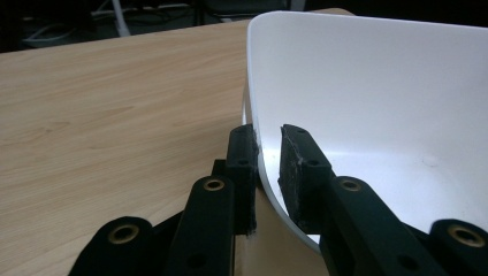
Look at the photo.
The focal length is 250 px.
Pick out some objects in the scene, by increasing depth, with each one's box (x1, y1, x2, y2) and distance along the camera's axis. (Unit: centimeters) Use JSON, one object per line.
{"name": "white plastic bin", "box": [245, 12, 488, 254], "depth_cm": 25.7}
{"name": "white cable", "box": [112, 0, 130, 37], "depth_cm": 163.1}

